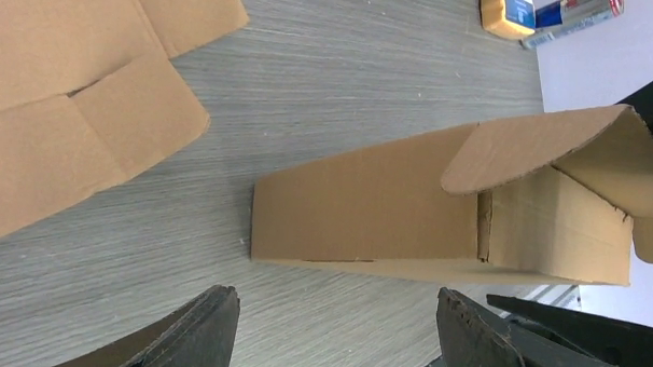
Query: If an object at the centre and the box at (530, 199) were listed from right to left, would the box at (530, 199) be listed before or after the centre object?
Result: before
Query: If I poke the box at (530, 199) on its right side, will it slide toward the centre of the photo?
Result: yes
